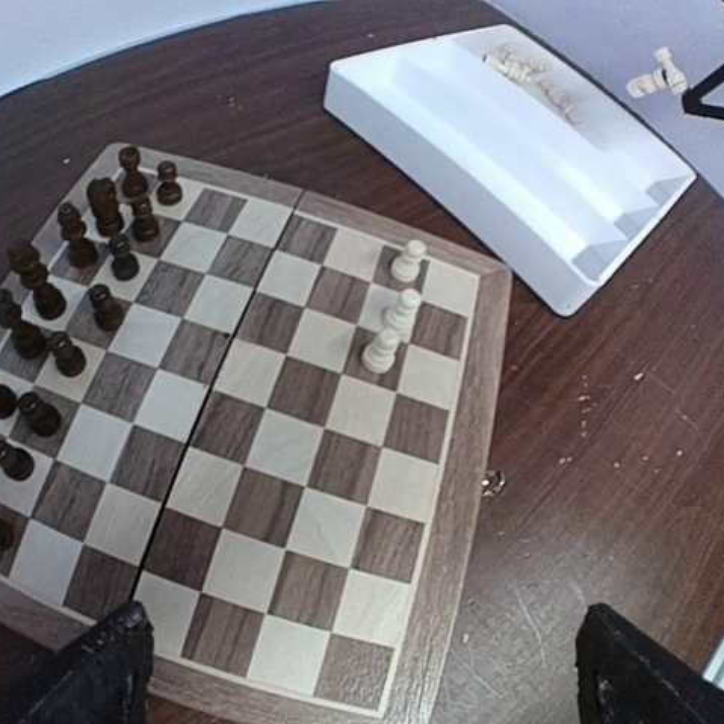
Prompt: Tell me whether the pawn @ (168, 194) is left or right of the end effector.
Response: Left, as far as I can tell.

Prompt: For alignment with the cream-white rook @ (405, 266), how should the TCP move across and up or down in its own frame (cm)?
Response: The gripper should go 2.1 cm right and 2.6 cm up.

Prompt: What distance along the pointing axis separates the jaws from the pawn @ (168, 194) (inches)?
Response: 9.1 in from the fingertips.

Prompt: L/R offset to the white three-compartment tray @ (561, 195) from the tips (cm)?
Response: Around 15.5 cm right.

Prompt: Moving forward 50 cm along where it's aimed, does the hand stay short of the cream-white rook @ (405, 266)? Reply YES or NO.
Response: NO

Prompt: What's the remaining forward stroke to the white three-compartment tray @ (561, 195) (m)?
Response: 0.336 m.

